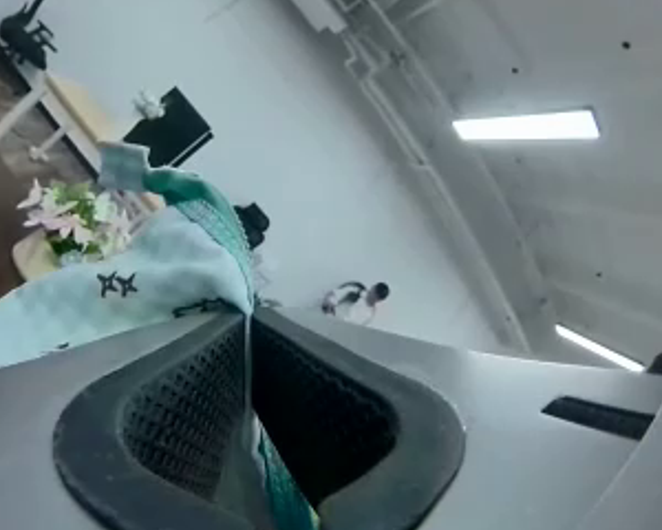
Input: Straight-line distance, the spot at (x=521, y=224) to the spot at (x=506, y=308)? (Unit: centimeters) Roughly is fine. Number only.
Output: 116
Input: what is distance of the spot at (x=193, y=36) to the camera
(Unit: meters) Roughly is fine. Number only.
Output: 2.66
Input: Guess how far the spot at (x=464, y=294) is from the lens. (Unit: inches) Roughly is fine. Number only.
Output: 202
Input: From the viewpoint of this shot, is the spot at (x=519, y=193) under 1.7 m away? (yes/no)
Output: No
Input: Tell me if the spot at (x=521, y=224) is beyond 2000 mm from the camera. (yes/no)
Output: Yes
